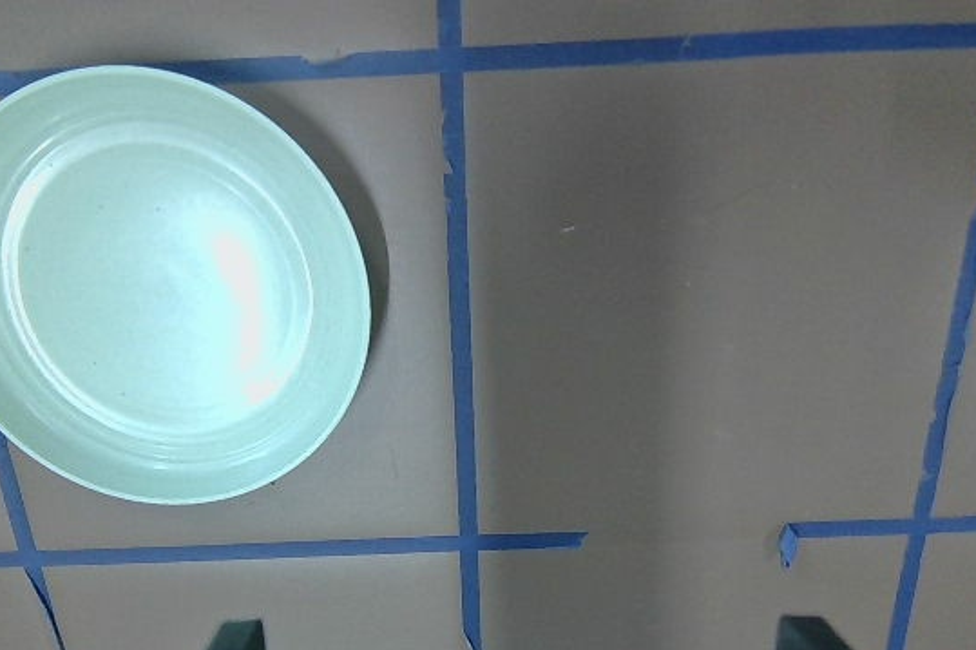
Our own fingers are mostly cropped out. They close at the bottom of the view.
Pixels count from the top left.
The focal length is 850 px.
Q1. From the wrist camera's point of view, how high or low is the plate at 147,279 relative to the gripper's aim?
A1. Up: 60 mm.

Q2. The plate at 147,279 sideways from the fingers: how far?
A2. Left: 160 mm.

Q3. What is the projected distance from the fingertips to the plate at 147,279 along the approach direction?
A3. 244 mm.

